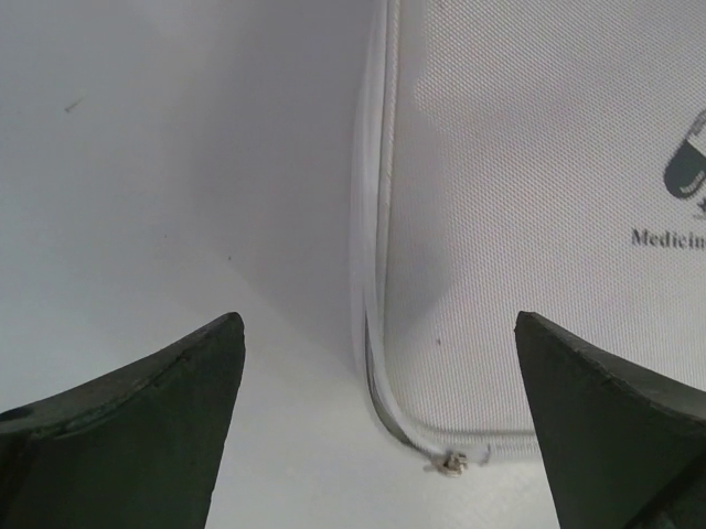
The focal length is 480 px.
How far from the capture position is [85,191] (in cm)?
26.1

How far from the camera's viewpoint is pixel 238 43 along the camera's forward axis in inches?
10.50

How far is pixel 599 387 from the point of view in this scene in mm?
88

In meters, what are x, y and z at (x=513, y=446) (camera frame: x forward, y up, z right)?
(0.179, -0.071, 0.062)

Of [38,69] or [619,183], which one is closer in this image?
[619,183]

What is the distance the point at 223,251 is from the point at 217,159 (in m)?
0.051

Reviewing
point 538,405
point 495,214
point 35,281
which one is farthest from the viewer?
point 35,281

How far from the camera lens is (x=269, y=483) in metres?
0.264

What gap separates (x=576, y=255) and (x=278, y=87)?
0.182 m

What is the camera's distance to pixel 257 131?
0.266 metres

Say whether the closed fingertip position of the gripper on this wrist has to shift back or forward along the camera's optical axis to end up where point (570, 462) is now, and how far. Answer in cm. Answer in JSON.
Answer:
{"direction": "back", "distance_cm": 4.6}

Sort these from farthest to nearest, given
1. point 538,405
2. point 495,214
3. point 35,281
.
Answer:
point 35,281, point 495,214, point 538,405

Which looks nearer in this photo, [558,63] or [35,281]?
[558,63]

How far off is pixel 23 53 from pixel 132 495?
0.266 metres

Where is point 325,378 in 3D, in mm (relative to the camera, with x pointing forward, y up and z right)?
(267, -64, -15)

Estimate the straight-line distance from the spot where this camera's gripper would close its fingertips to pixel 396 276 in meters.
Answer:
0.031

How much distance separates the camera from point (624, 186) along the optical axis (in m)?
0.178

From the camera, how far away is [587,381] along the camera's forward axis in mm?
93

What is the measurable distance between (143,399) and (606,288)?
0.163 metres

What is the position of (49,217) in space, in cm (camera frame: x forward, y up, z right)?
(26.0, 2.4, -15.9)

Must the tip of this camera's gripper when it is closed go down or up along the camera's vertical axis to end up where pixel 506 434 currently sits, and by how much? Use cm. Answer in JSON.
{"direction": "down", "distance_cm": 4.7}

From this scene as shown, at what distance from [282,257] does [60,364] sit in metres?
0.128

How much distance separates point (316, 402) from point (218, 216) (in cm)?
11.5

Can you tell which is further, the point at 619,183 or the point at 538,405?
the point at 619,183

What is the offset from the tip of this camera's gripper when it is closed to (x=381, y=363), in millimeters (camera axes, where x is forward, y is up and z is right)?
(26, -18, 2)

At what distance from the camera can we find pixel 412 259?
0.176 m

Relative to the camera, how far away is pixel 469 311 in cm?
17.6
